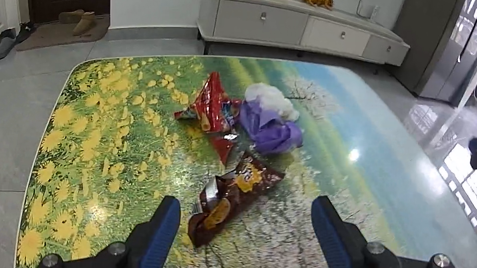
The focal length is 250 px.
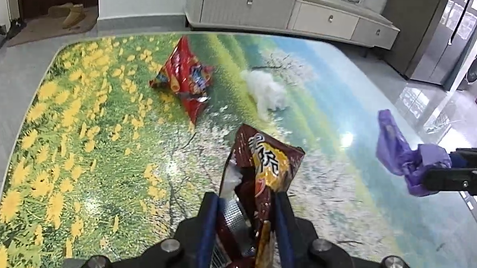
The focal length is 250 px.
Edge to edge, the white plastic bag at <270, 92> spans 4 cm.
